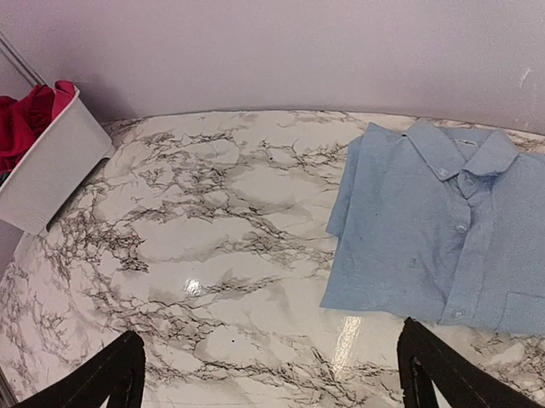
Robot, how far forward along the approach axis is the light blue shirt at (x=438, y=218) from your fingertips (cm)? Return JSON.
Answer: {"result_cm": 16.5}
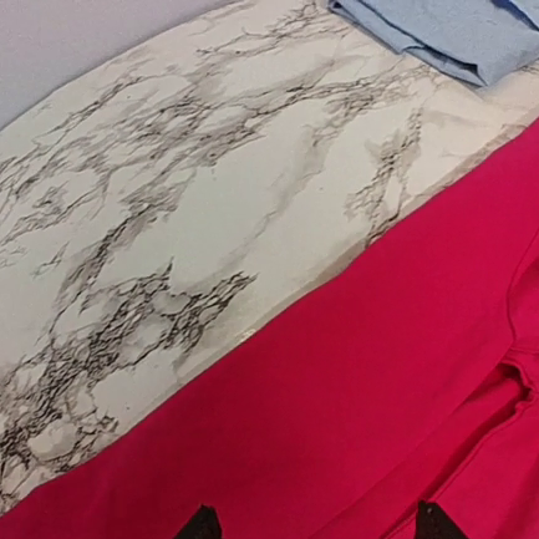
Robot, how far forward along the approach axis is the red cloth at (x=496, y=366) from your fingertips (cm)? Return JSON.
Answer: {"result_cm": 12.5}
